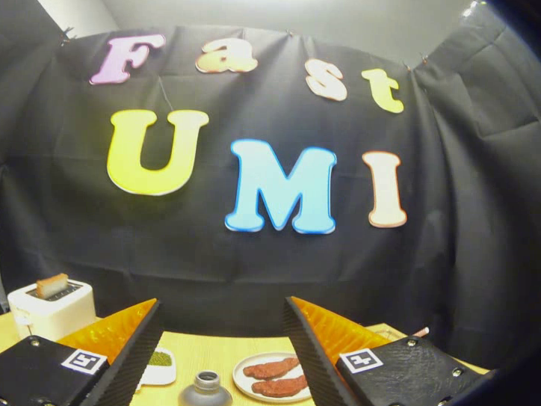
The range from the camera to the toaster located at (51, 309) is 24.7 cm.
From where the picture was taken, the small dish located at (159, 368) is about 33.5 cm away.
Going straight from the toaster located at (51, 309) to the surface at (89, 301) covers 15.5 cm.
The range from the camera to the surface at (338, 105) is 77.1 cm.
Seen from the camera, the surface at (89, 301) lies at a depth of 39.1 cm.
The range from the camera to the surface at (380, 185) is 77.4 cm.
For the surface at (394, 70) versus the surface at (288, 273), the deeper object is the surface at (394, 70).
